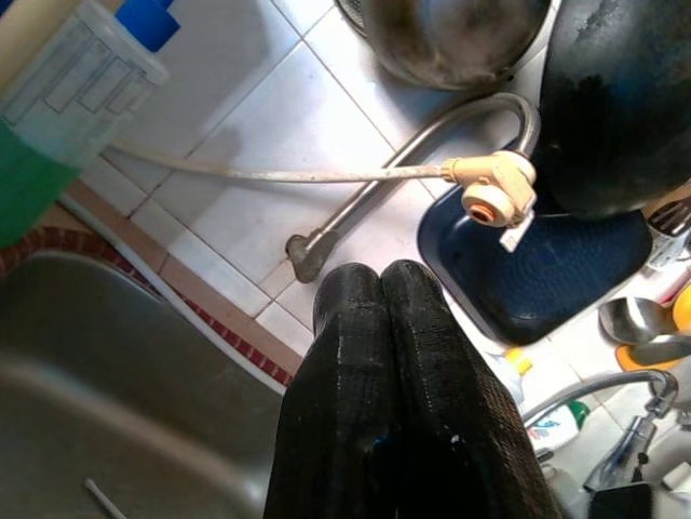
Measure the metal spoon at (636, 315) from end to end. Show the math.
Actual size: about 7.1 cm
Edge pixels: (635, 297), (639, 343)
Size in the image = sqrt((639 - 635)^2 + (343 - 297)^2) = 46 px
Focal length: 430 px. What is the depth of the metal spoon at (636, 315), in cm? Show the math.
Distance from the camera = focal length * actual size / size in the image = 430 * 7.1 / 46 = 66.4 cm
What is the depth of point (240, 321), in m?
0.524
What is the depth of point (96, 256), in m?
0.395
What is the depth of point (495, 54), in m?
0.385
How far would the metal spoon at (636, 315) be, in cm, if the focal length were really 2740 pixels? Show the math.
Distance from the camera = focal length * actual size / size in the image = 2740 * 7.1 / 46 = 422.9 cm
